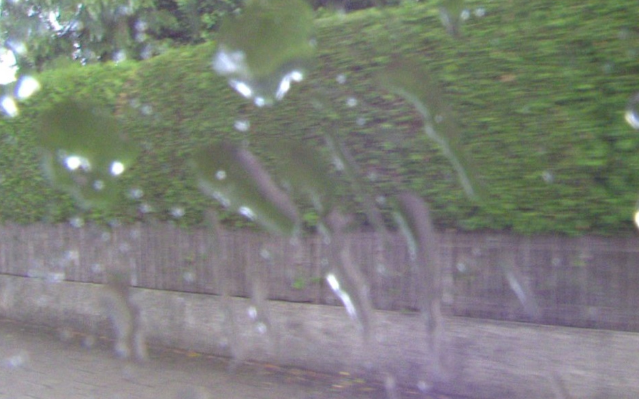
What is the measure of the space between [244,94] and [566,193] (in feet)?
8.66

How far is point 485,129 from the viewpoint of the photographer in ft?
13.6

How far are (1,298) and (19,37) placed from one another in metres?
4.43

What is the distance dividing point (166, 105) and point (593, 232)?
375cm

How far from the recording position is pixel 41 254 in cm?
733

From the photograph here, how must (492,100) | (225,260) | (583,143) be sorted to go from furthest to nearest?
1. (225,260)
2. (492,100)
3. (583,143)

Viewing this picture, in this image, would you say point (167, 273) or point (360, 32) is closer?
point (360, 32)

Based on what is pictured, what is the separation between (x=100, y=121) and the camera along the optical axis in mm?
6492

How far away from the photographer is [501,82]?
13.2ft

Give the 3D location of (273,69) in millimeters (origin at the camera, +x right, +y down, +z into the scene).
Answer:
(-340, -961, 5182)

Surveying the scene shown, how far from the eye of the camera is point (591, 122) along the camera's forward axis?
145 inches

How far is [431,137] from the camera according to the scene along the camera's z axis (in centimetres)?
429

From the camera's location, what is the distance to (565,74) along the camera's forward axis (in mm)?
3777

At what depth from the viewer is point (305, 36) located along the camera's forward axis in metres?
5.00

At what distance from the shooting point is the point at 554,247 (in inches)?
153

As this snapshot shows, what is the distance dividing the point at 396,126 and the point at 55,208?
4.15 meters

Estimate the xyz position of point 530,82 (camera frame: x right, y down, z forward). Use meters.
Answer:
(1.27, -0.67, 3.89)

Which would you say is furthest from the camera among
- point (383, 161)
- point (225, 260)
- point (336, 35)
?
point (225, 260)

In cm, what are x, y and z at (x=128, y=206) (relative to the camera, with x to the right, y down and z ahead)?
(-172, 6, 632)

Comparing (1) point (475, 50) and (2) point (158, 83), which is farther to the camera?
(2) point (158, 83)

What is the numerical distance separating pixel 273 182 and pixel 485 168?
1722 mm

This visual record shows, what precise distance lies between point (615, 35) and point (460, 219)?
140cm

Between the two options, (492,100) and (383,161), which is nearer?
(492,100)
